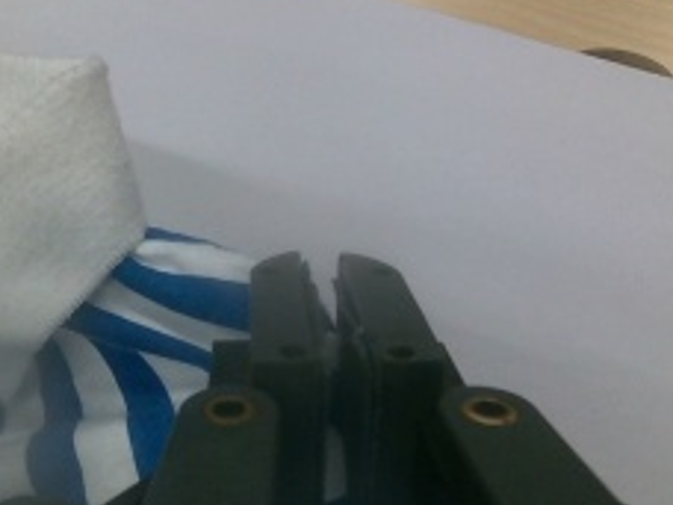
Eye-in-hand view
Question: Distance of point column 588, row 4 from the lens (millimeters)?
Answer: 343

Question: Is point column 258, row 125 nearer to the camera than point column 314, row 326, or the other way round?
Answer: point column 314, row 326

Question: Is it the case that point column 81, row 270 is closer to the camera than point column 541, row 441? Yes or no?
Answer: no

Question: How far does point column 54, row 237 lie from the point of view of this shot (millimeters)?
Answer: 121

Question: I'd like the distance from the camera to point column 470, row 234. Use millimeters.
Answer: 218

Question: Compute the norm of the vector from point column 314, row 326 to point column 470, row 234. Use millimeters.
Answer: 141

